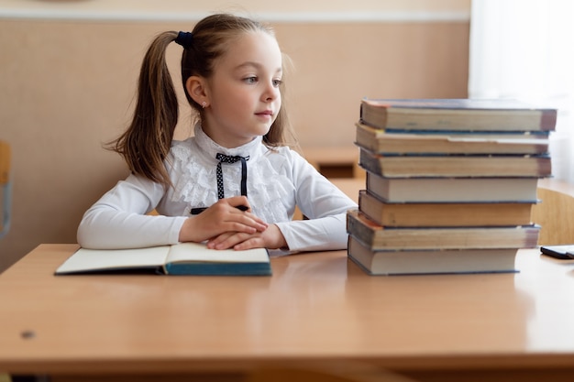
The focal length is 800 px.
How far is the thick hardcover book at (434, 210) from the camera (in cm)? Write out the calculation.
Endpoints: (358, 207), (530, 221)
Actual size ~ 28.3 cm
Apparent size = sqrt((530 - 358)**2 + (221 - 207)**2) = 173 px
Distance = focal length * actual size / apparent size = 800 * 28.3 / 173 = 130.9 cm
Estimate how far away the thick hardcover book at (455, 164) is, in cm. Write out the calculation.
Endpoints: (359, 162), (551, 169)
Actual size ~ 31.0 cm
Apparent size = sqrt((551 - 359)**2 + (169 - 162)**2) = 192 px
Distance = focal length * actual size / apparent size = 800 * 31.0 / 192 = 129.2 cm
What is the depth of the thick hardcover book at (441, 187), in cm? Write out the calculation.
Endpoints: (366, 187), (536, 194)
Actual size ~ 27.8 cm
Apparent size = sqrt((536 - 366)**2 + (194 - 187)**2) = 170 px
Distance = focal length * actual size / apparent size = 800 * 27.8 / 170 = 130.8 cm
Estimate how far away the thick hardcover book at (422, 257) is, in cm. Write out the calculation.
Endpoints: (347, 253), (515, 268)
Actual size ~ 28.2 cm
Apparent size = sqrt((515 - 347)**2 + (268 - 253)**2) = 169 px
Distance = focal length * actual size / apparent size = 800 * 28.2 / 169 = 133.5 cm
